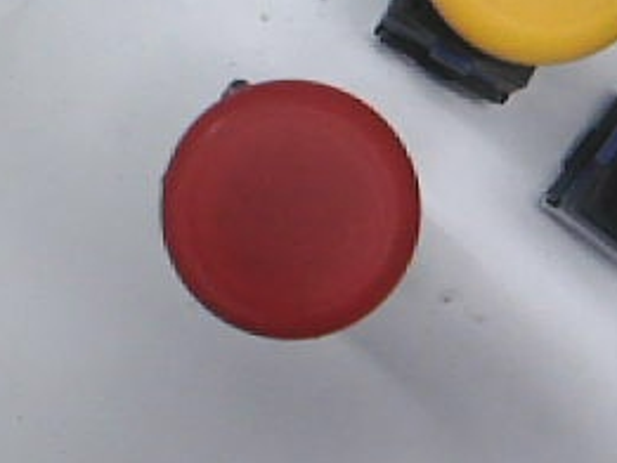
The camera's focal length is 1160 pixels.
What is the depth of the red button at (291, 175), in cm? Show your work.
Actual size ≈ 3.7 cm
Endpoints: (291, 81), (291, 336)
Size in pixels = 336 − 81 = 255 px
Depth = focal length × actual size / size in pixels = 1160 × 3.7 / 255 = 16.8 cm
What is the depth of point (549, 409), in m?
0.251
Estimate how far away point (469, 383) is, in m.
0.249
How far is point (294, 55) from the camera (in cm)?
24.0
